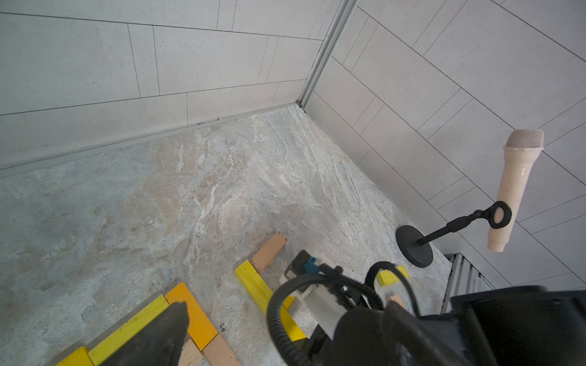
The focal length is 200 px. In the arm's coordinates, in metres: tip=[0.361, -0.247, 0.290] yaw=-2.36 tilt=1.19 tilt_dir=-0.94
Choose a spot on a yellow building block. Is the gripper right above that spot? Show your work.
Yellow building block: at (202, 332)
Spot straight below the gripper: (216, 350)
Offset right in the picture: about -0.024 m
Offset up in the picture: about 0.020 m
Picture right, in the arm's axes = (cos(yaw), sin(yaw)) = (cos(-2.36), sin(-2.36)) = (-0.710, -0.704)
Picture up, in the arm's axes = (-sin(yaw), cos(yaw)) = (0.704, -0.710)
Move = offset right * picture right + offset up * picture up = -0.024 * (-0.710, -0.704) + 0.020 * (0.704, -0.710) = (0.031, 0.003) m
Goal = tip + move = (0.361, -0.247) + (0.031, 0.003) = (0.392, -0.244) m
Distance to move = sqrt(0.031^2 + 0.003^2) = 0.031 m
Lined up (within 0.02 m)? 0.031 >= 0.02, so no
